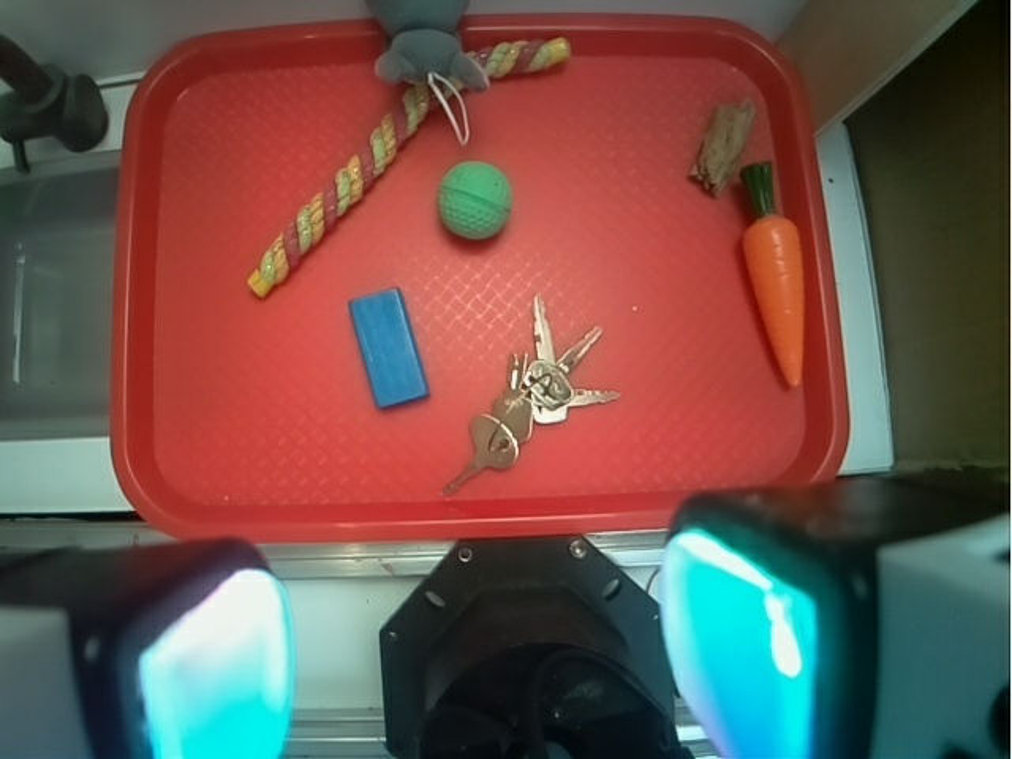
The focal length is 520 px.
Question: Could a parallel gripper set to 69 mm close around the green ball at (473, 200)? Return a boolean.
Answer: True

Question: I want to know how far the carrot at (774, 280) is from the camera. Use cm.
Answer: 30 cm.

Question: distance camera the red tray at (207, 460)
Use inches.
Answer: It's 12 in away.

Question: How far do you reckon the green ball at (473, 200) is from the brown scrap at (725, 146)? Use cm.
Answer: Looks like 16 cm.

